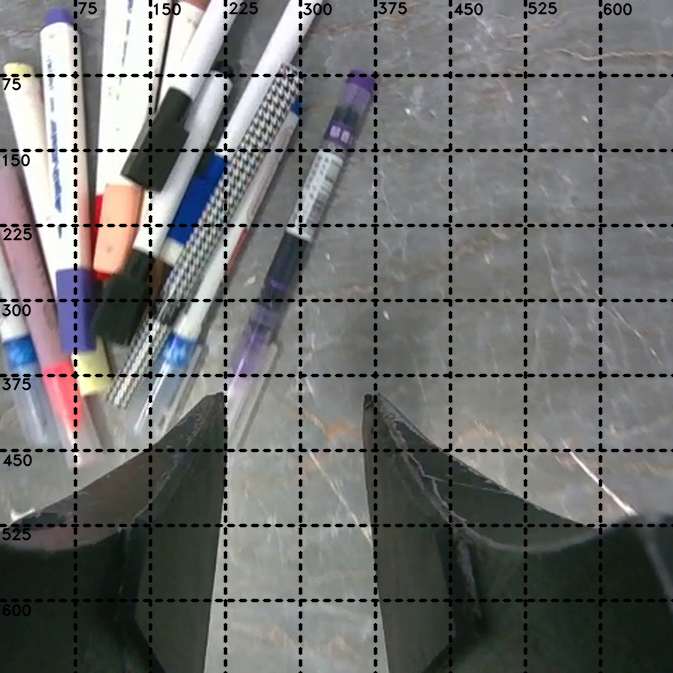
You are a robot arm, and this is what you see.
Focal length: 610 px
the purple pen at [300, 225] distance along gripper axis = 8.1 centimetres.
